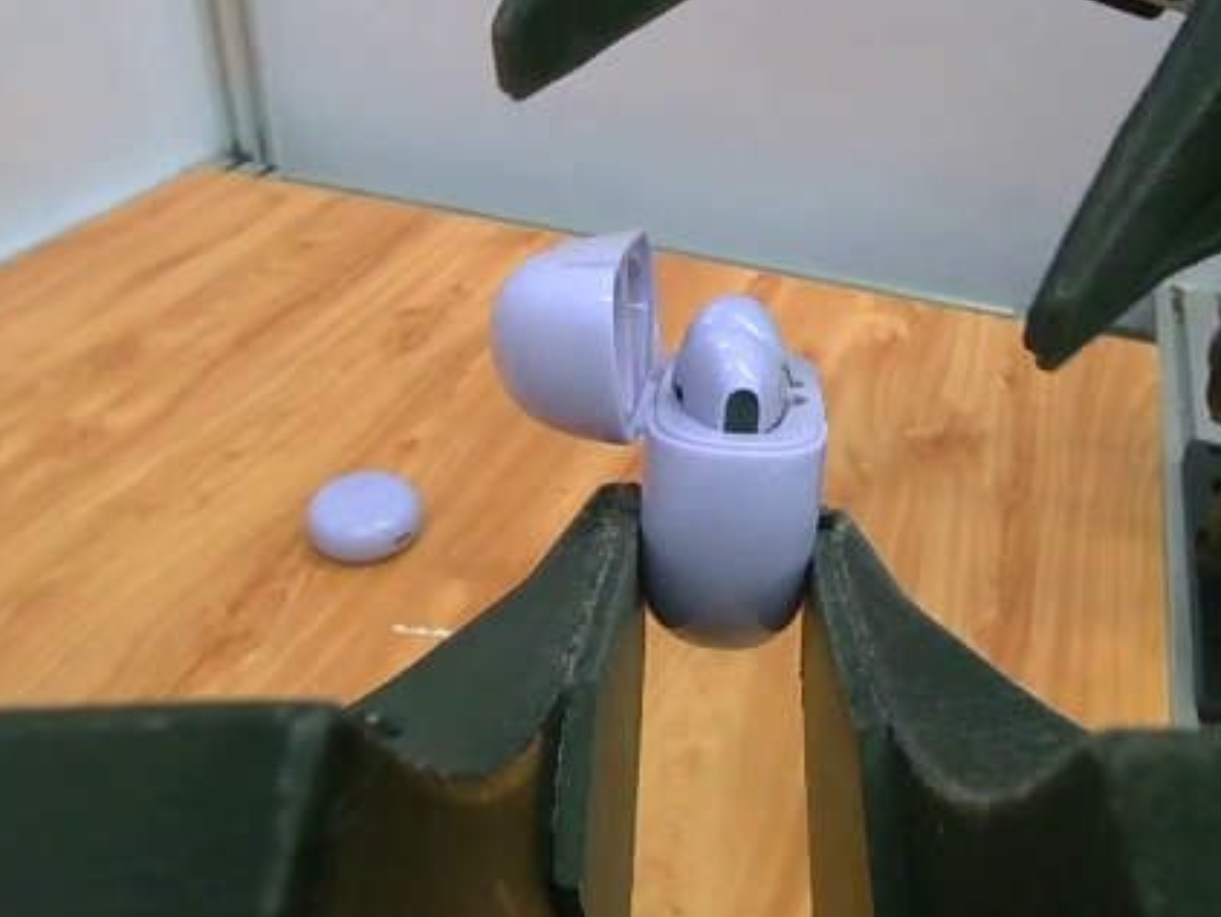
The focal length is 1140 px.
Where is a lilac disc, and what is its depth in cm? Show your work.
Position in the image: (368, 513)
Endpoints: (308, 517), (420, 517)
Span in pixels = 420 − 308 = 112 px
Real span ≈ 4.8 cm
Distance from the camera = focal length × real span / span in pixels = 1140 × 4.8 / 112 = 48.9 cm
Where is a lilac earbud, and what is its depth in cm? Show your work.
Position in the image: (727, 415)
Endpoints: (571, 242), (800, 594)
Span in pixels = √((800 − 571)² + (594 − 242)²) = 420 px
Real span ≈ 4.6 cm
Distance from the camera = focal length × real span / span in pixels = 1140 × 4.6 / 420 = 12.5 cm
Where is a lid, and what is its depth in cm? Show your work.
Position in the image: (574, 313)
Endpoints: (575, 241), (575, 435)
Span in pixels = 435 − 241 = 194 px
Real span ≈ 2.1 cm
Distance from the camera = focal length × real span / span in pixels = 1140 × 2.1 / 194 = 12.3 cm
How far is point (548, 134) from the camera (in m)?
0.867
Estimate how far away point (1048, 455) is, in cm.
59.5
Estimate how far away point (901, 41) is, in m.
0.758
